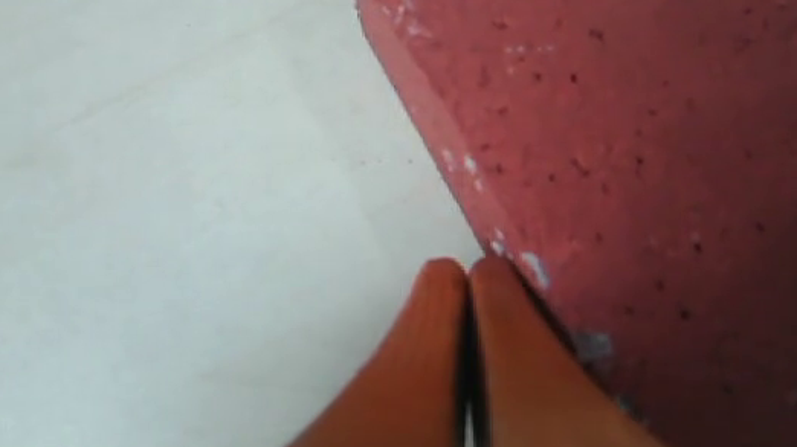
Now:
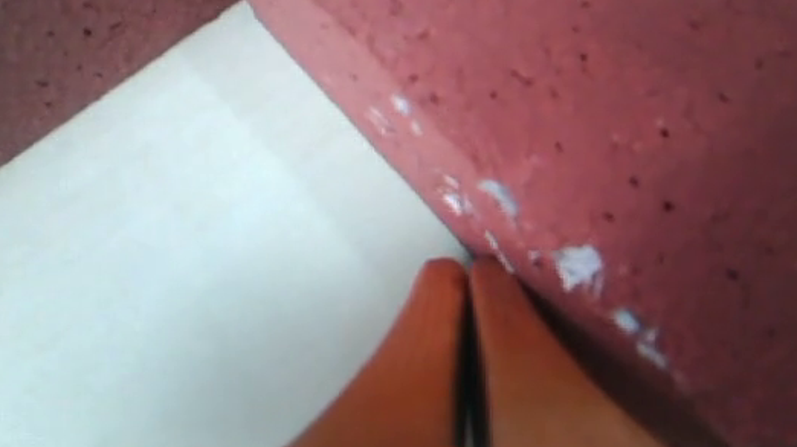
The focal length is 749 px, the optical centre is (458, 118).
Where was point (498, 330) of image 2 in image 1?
on the gripper
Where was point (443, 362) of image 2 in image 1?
on the gripper
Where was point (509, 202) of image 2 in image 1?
moved
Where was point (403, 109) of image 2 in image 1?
moved
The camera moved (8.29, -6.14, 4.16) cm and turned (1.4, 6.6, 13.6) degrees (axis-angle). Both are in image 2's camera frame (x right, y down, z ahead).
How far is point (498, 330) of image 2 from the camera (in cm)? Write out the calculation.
In image 1: it moves with the camera, so can't triangulate
Depth by eye: about 9.2 cm
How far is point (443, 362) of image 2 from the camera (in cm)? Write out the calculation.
In image 1: it moves with the camera, so can't triangulate
Depth by eye: about 8.5 cm
